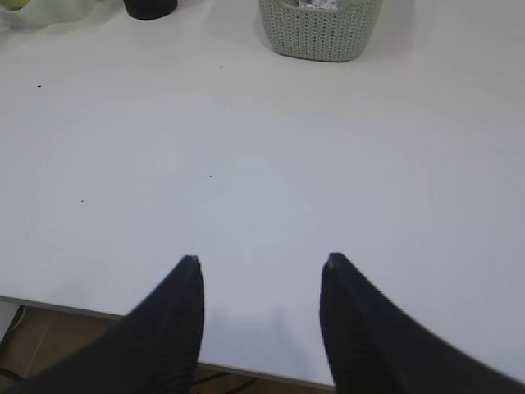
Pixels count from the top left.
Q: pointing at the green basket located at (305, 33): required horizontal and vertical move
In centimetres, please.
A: For the TCP to aim directly at the green basket located at (305, 33), the required in-plane correction is 6.2 centimetres right and 3.5 centimetres up.
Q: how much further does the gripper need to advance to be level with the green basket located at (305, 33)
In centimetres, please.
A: The approach-axis offset between the TCP and the green basket located at (305, 33) is 41.3 centimetres.
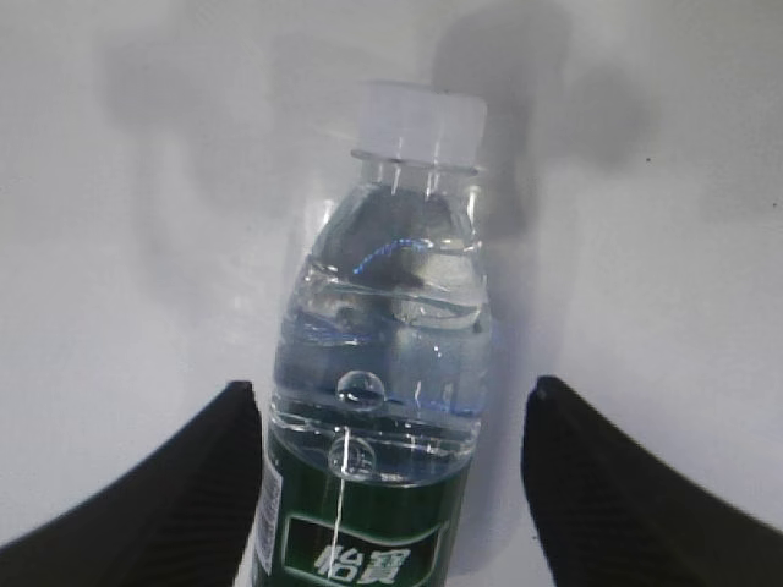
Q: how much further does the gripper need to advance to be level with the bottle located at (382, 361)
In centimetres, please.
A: The approach-axis offset between the TCP and the bottle located at (382, 361) is 2.4 centimetres.
